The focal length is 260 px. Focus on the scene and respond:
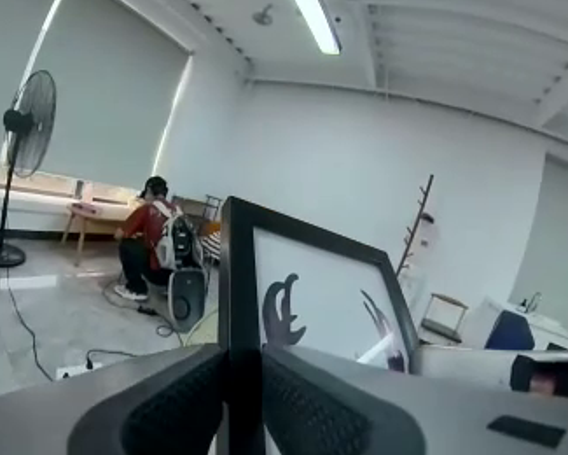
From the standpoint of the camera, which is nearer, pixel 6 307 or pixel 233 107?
pixel 6 307

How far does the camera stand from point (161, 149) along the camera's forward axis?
2.93 m

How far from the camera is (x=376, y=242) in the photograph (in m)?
3.04

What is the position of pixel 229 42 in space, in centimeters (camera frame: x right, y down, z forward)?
(-65.3, -247.6, 301.4)

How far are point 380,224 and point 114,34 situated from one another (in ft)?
11.64

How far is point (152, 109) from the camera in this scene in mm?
2671

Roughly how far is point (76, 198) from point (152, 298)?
1.58 m

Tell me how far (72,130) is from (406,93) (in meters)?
3.64

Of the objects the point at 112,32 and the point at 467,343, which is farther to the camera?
the point at 467,343

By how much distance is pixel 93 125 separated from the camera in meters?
2.12

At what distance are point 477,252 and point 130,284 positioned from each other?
335.5 cm

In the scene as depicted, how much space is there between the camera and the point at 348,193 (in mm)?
3172

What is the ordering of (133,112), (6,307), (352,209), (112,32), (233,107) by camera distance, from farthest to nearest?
(233,107), (352,209), (133,112), (112,32), (6,307)

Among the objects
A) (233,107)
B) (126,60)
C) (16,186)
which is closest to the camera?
(16,186)

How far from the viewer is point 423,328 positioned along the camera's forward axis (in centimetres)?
228.5

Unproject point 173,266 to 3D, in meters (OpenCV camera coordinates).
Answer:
(-0.738, 0.276, 1.676)

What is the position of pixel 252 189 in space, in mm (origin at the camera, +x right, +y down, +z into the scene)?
(-430, -523, 3618)

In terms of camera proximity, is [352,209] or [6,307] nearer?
[6,307]

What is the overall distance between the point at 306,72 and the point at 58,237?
3.54 metres

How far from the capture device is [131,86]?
2340 mm

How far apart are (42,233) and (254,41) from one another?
3.27 meters

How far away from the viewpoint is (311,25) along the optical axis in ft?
6.11

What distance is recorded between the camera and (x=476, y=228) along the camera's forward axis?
8.665 feet
